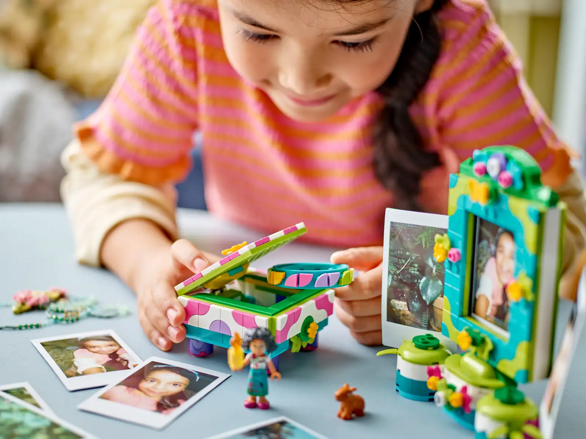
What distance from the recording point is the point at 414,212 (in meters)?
0.60

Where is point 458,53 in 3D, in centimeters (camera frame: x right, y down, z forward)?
(23, -23, 88)

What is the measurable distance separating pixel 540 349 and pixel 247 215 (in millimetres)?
748

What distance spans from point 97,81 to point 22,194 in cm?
43

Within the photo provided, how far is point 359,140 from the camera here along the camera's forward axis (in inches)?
38.5

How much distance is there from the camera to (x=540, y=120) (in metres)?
0.92

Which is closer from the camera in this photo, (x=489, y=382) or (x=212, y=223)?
(x=489, y=382)

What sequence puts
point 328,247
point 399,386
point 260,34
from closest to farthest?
point 399,386 < point 260,34 < point 328,247

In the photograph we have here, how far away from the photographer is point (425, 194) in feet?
3.39

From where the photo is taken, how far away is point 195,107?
3.34 feet

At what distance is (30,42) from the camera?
1866 millimetres

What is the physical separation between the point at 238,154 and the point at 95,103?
0.89 m

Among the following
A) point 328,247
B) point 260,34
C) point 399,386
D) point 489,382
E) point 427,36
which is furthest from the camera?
point 328,247

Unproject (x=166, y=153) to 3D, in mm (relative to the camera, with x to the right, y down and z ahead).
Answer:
(-203, -106, 1033)

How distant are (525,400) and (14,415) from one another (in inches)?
15.6

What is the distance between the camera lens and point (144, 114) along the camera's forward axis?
0.99 m

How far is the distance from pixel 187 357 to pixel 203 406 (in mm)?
98

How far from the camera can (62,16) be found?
6.10 feet

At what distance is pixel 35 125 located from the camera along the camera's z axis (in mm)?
1628

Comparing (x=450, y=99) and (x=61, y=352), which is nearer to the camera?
(x=61, y=352)

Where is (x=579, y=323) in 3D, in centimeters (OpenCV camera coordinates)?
(19, 7, 43)

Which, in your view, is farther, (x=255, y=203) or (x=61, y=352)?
(x=255, y=203)

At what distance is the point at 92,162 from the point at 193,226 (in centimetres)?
20
